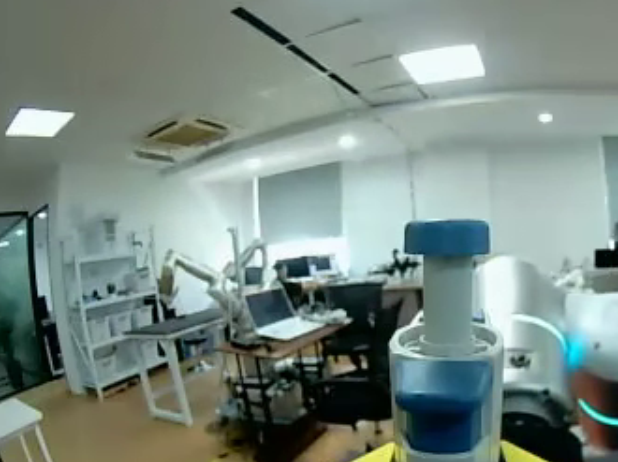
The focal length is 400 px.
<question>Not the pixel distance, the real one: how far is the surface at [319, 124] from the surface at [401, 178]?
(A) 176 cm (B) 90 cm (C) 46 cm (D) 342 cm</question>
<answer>A</answer>
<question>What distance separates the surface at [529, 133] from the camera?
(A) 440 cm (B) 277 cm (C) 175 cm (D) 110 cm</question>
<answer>A</answer>
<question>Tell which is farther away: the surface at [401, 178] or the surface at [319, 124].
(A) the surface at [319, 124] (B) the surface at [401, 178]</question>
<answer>B</answer>
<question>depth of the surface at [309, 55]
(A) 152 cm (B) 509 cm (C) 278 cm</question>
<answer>C</answer>
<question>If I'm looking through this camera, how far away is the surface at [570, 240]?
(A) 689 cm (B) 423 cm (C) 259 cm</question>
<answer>B</answer>
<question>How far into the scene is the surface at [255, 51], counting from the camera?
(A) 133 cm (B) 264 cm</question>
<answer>B</answer>
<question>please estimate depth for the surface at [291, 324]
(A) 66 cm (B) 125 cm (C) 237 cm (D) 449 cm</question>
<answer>C</answer>
